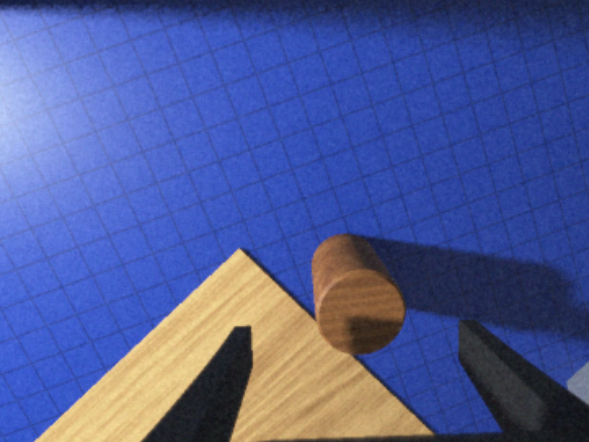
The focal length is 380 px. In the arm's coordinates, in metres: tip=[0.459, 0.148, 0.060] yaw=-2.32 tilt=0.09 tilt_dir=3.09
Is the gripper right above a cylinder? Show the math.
Cylinder: at (354, 296)
Going straight down, the gripper lands at: (347, 312)
Error right in the image ≈ 0.002 m
Error up in the image ≈ 0.007 m
Image right, in the arm's axes = (cos(yaw), sin(yaw)) = (cos(-2.32), sin(-2.32)) = (-0.681, -0.732)
Image up, in the arm's axes = (-sin(yaw), cos(yaw)) = (0.732, -0.681)
Move = error right · image right + error up · image up = 0.002 · (-0.681, -0.732) + 0.007 · (0.732, -0.681) = (0.004, -0.006) m
Target = tip + move = (0.459, 0.148) + (0.004, -0.006) = (0.463, 0.142) m
Distance to move = √(0.004² + (-0.006)²) = 0.007 m
Lined up (within 0.02 m)? 0.007 < 0.02, so yes
